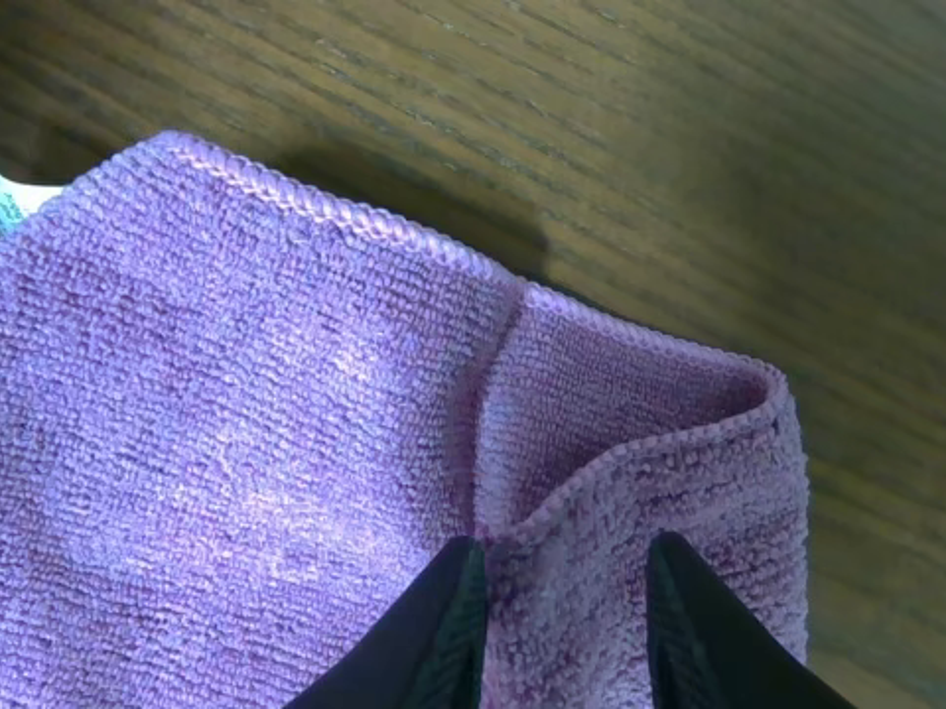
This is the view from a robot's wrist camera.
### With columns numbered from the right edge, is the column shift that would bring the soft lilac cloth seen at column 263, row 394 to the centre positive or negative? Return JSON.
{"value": "negative"}

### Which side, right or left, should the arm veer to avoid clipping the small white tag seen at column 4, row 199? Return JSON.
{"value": "right"}

